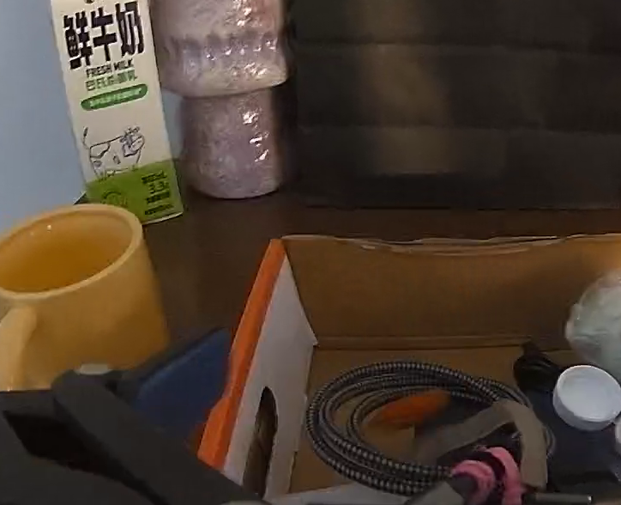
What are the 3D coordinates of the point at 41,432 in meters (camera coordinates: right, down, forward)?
(-0.042, 0.028, 0.090)

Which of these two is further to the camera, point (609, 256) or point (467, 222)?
point (467, 222)

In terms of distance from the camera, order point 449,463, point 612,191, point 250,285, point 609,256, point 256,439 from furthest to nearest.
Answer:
point 612,191, point 250,285, point 609,256, point 256,439, point 449,463

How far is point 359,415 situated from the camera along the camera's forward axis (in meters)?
0.249

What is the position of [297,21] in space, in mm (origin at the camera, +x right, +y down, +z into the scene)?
(-13, -169, 454)

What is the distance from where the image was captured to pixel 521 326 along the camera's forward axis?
33.2 centimetres

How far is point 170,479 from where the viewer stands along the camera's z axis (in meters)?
0.071

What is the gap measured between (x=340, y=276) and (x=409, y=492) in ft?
0.513

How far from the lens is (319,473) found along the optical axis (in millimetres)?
281

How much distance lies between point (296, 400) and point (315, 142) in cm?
24.4

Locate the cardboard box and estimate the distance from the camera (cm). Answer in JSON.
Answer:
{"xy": [549, 279], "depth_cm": 31.5}

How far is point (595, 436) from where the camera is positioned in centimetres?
23.3

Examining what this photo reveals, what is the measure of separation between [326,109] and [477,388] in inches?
11.27

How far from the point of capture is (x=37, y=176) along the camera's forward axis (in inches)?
27.86

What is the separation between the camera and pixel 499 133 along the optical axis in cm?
46.0

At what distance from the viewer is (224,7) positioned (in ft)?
1.452

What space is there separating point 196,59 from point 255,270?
163 millimetres

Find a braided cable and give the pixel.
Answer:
[386,416]

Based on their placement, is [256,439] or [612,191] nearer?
[256,439]
